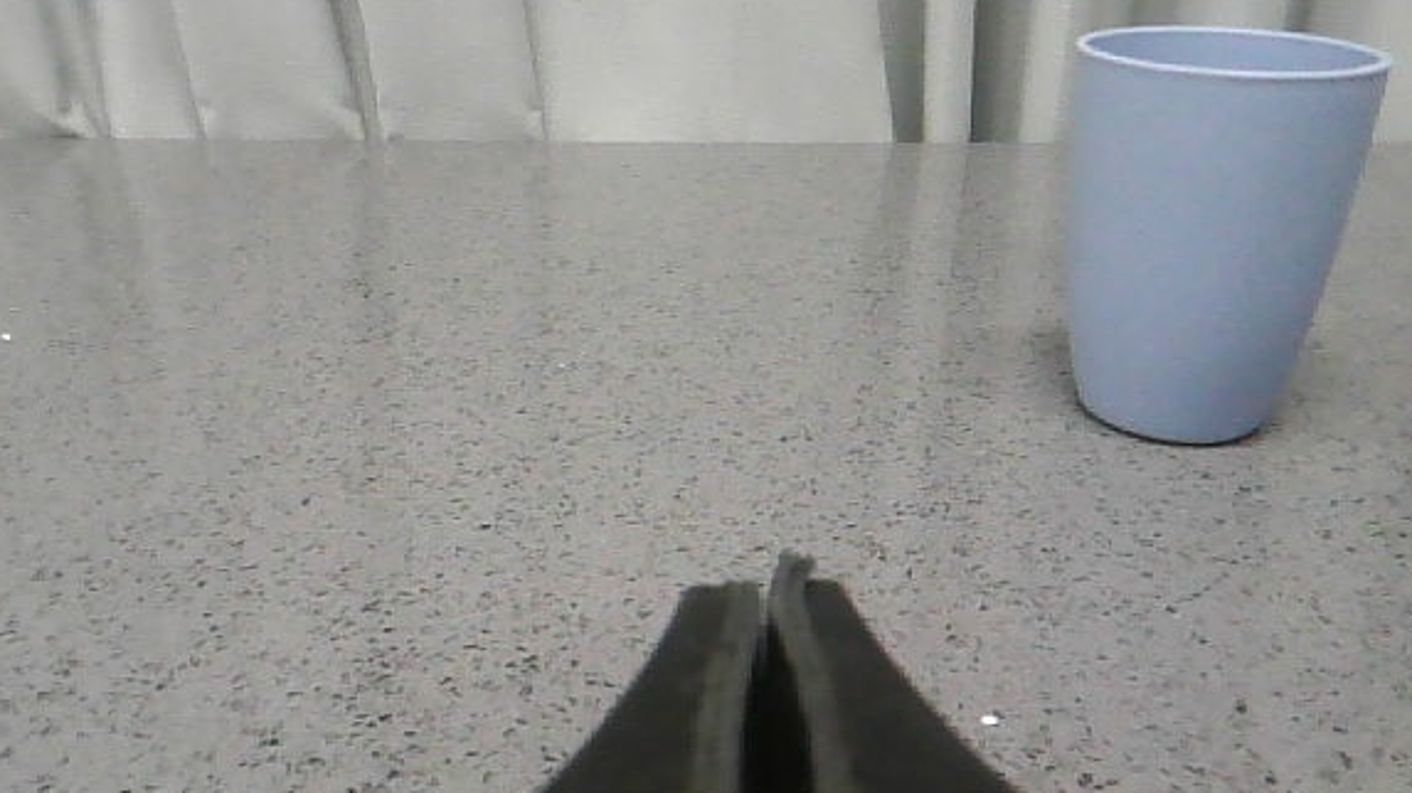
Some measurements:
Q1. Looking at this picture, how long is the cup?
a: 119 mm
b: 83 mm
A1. a

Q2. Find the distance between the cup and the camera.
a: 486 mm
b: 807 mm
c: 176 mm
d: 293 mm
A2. d

